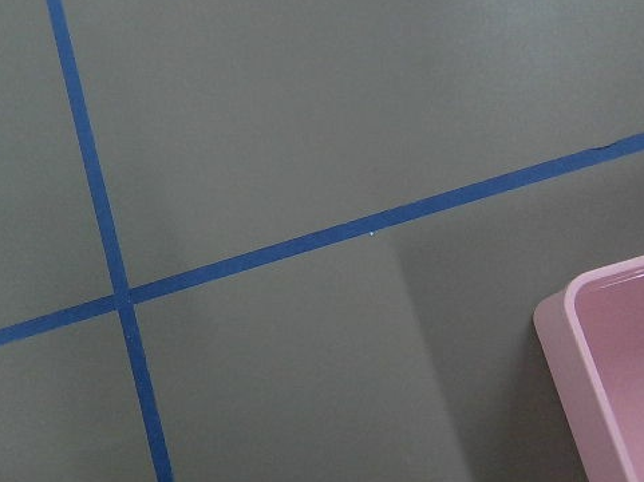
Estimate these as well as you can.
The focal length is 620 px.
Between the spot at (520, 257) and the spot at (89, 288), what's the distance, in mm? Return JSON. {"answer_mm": 266}
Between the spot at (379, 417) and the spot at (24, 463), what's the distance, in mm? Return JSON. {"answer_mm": 220}
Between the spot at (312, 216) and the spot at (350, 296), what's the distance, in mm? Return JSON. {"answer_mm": 55}
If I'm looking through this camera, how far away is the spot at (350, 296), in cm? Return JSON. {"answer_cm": 37.5}
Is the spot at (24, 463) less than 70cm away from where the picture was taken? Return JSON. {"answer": true}
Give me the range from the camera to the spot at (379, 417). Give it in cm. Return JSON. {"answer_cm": 36.5}
